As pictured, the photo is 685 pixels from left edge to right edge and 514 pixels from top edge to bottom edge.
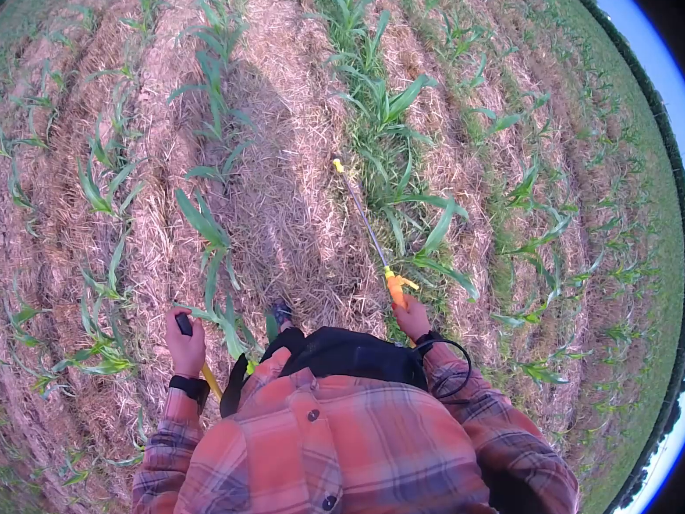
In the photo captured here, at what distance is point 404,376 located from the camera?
352 millimetres

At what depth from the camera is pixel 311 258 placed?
1.169 m

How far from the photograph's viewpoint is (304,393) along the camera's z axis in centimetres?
23.6

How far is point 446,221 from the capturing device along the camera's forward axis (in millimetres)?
885

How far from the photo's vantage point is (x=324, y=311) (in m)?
1.154

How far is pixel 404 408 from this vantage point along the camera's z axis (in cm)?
21.9

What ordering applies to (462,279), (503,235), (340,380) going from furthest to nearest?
1. (503,235)
2. (462,279)
3. (340,380)

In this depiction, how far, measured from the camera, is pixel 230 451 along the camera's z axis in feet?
0.571

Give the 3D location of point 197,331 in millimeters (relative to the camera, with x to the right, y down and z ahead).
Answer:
(-236, 123, 385)

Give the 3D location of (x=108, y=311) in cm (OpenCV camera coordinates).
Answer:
(-116.2, 27.3, 94.9)

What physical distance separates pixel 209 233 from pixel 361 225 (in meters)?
0.641

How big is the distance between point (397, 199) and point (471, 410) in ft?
2.925

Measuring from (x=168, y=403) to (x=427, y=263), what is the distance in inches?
37.13

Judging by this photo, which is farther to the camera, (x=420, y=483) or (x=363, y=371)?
(x=363, y=371)

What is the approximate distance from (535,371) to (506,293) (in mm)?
498

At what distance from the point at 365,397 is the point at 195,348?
28.5 cm

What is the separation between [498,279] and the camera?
138.5 centimetres

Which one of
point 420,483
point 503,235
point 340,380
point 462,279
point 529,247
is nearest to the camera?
point 420,483

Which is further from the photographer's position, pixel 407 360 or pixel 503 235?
pixel 503 235

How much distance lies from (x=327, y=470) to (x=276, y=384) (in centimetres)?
16.9

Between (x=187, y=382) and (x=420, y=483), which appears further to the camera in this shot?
(x=187, y=382)

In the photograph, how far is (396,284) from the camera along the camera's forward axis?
2.012ft

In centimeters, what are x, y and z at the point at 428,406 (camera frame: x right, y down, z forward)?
(8.7, 14.4, 22.4)
